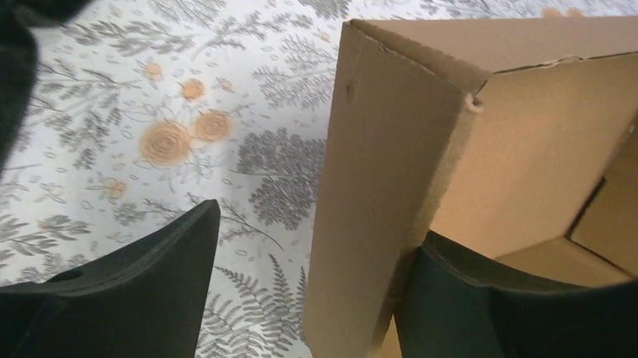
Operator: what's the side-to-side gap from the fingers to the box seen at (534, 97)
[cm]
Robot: Right: 12.8 cm.
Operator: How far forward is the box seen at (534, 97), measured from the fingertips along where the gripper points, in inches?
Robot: 2.8 in.
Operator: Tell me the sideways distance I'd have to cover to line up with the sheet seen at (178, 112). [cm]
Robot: Left: 10.7 cm.
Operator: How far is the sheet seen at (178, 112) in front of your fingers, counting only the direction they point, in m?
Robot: 0.148 m.
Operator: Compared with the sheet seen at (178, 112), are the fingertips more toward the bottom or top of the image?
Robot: Bottom.
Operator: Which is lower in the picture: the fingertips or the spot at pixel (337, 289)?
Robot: The spot at pixel (337, 289).
